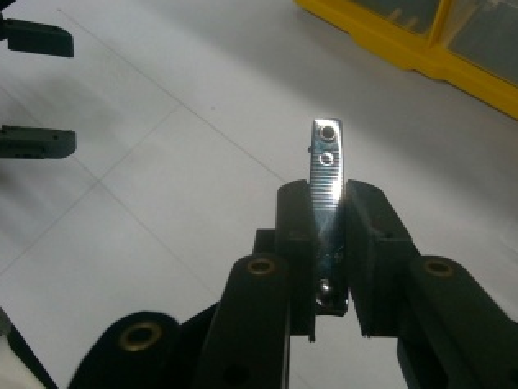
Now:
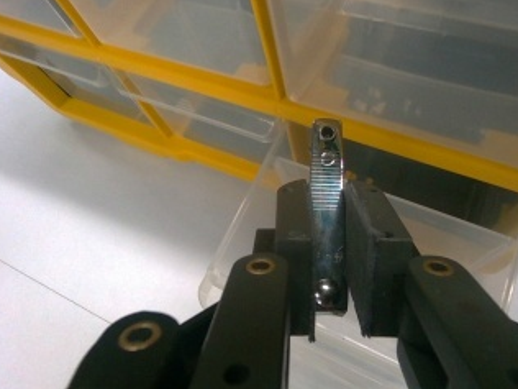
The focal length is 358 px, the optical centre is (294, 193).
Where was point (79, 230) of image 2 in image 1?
[303, 121]
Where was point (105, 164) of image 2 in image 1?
[333, 63]
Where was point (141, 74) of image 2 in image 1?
out of view
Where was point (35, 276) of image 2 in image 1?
[254, 155]
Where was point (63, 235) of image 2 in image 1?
[285, 122]
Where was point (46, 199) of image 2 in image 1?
[267, 83]
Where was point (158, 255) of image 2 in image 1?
[391, 166]
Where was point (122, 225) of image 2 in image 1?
[351, 127]
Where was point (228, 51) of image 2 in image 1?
out of view
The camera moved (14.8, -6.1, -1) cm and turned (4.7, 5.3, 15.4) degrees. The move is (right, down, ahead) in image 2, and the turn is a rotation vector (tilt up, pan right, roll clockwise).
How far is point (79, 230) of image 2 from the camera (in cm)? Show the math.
Same point in image 1: (303, 121)
Lens distortion: small
Corrected for the turn = (303, 121) rotated by (-4.7, -5.3, -15.4) degrees = (255, 155)
Disparity in x = 255 - 79 = 176 px
Pixels from centre = 255 - 294 = -39 px
Depth = (focal length × move right - pixels from centre × move ahead) / disparity = (358 × 14.8 - (-39) × (-1)) / 176 = (5298.4 - 39) / 176 = 5259.4 / 176 = 29.9 cm
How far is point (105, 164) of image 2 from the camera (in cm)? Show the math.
Same point in image 1: (333, 63)
Lens distortion: small
Corrected for the turn = (333, 63) rotated by (-4.7, -5.3, -15.4) degrees = (269, 94)
Disparity in x = 269 - 105 = 164 px
Pixels from centre = 269 - 294 = -25 px
Depth = (focal length × move right - pixels from centre × move ahead) / disparity = (358 × 14.8 - (-25) × (-1)) / 164 = (5298.4 - 25) / 164 = 5273.4 / 164 = 32.2 cm
